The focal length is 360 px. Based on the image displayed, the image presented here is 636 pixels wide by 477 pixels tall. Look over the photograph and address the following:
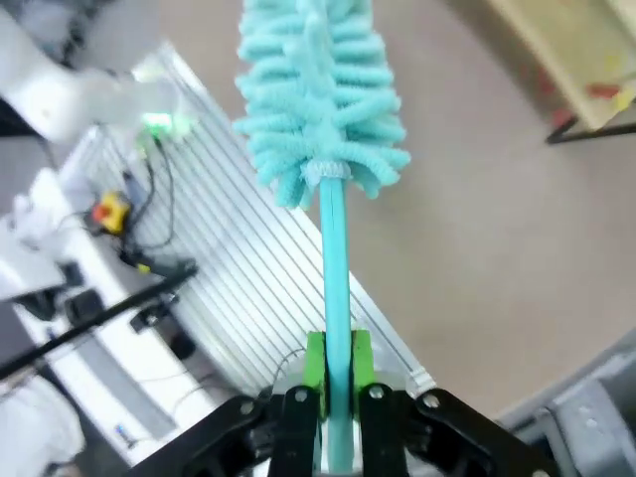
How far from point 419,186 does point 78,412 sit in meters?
1.437

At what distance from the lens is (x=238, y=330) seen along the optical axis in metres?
0.849

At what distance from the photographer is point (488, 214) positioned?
0.520m

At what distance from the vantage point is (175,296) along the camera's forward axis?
2.506ft

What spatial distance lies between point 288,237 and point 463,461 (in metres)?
0.691

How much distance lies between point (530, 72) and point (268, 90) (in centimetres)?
53.1

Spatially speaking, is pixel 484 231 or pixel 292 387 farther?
pixel 484 231

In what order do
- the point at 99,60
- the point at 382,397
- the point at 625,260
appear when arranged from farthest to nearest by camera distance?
the point at 99,60 > the point at 625,260 > the point at 382,397

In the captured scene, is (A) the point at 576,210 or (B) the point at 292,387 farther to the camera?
(A) the point at 576,210

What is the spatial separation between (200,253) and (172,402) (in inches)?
16.14

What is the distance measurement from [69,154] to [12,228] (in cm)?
125.6

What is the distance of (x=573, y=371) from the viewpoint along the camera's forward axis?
0.533 m

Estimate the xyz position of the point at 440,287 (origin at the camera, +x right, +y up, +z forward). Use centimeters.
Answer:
(20.5, -6.8, 56.6)

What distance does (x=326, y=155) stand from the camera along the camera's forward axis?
0.400ft

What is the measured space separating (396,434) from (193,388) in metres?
0.843

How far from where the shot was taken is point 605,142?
436mm

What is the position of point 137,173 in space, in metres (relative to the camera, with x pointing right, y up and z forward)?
(-0.452, 0.185, 0.813)

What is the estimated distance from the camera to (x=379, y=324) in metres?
0.749

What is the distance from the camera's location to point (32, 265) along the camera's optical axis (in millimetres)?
657

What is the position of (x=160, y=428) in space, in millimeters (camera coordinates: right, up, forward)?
(-446, -520, 864)

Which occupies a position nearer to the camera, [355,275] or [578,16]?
[578,16]

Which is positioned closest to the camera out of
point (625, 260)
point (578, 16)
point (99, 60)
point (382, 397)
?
point (382, 397)

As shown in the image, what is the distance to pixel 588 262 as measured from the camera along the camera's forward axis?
19.19 inches
